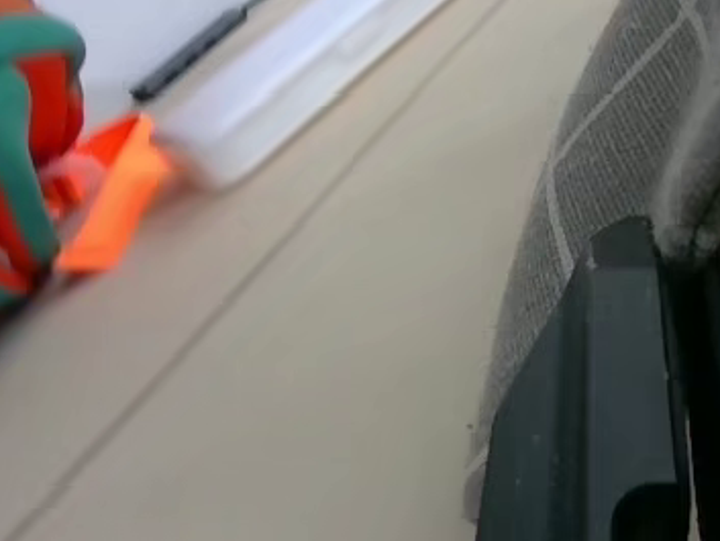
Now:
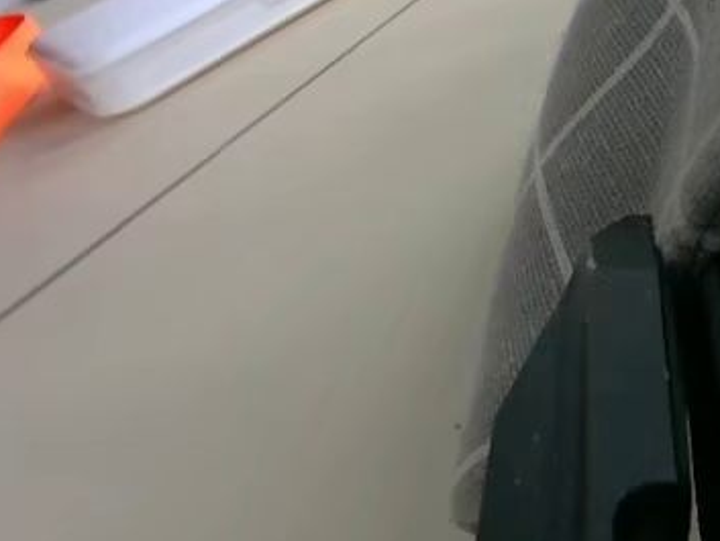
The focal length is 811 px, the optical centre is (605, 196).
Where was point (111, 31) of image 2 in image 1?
[214, 111]
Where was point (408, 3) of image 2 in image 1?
[469, 34]
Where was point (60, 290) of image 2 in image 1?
[213, 338]
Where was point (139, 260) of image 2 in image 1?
[274, 300]
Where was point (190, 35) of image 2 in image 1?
[283, 101]
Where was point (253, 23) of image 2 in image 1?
[335, 80]
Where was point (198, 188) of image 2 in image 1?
[314, 231]
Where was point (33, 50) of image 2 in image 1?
[153, 139]
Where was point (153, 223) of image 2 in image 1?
[281, 268]
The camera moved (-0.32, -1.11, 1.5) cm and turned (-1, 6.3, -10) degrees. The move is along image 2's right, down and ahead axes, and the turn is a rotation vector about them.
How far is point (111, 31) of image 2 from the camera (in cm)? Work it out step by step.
Same point in image 1: (214, 111)
Lens distortion: small
Corrected for the turn = (214, 111) rotated by (1, -6.3, 10) degrees = (121, 12)
Shift in y = 12 - 31 = -19 px
Pixels from centre = 12 - 196 = -184 px
Depth = (focal length × move down - pixels from centre × move ahead) / shift = (811 × (-1.11) - (-184) × 1.5) / (-19) = (-900.21 - (-276)) / (-19) = -624.21 / (-19) = 32.9 cm
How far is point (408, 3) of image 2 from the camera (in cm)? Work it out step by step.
Same point in image 1: (469, 34)
Lens distortion: small
Corrected for the turn = (469, 34) rotated by (1, -6.3, 10) degrees = (408, -14)
Shift in y = -14 - 3 = -17 px
Pixels from centre = -14 - 196 = -210 px
Depth = (focal length × move down - pixels from centre × move ahead) / shift = (811 × (-1.11) - (-210) × 1.5) / (-17) = (-900.21 - (-315)) / (-17) = -585.21 / (-17) = 34.4 cm
